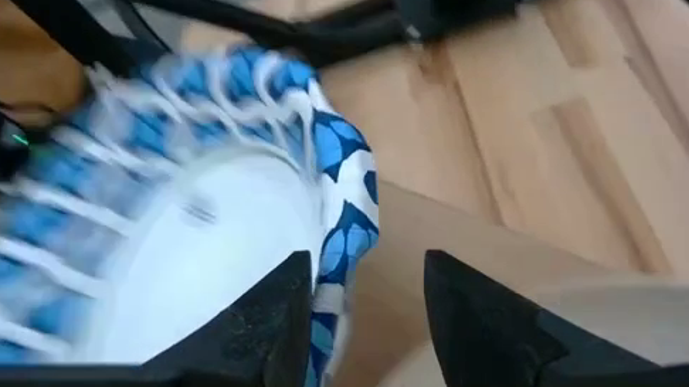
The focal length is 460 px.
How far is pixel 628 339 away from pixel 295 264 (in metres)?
0.119

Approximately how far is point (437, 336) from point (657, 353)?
0.320ft

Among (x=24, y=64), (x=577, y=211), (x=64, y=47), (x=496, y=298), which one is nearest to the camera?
(x=496, y=298)

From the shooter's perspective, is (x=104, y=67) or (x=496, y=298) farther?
(x=104, y=67)

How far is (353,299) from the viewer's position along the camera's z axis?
0.672 ft

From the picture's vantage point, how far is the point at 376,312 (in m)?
0.198

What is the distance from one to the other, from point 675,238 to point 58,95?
4.320 ft

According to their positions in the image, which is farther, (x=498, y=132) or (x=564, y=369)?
(x=498, y=132)

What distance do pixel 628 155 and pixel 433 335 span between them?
0.317m

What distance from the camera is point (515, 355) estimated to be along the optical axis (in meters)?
0.066

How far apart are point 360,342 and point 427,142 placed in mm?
251

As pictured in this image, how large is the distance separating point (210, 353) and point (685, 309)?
14.6 centimetres

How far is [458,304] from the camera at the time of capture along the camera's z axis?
0.278ft

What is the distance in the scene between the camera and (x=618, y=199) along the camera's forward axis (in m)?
0.334

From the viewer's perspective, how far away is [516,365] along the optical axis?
65mm

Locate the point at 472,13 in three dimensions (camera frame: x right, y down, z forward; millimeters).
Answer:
(123, -173, 444)

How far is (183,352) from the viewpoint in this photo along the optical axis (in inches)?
2.38

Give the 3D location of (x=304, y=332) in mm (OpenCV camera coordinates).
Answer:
(-8, 26, 87)

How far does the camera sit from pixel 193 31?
1.972 feet

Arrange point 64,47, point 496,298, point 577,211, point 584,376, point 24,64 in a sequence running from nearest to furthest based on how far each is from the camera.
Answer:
point 584,376 → point 496,298 → point 577,211 → point 64,47 → point 24,64

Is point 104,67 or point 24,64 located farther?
point 24,64

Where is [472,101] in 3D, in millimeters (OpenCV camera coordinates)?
(114, -83, 415)

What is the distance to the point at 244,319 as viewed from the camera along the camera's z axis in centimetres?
7.0
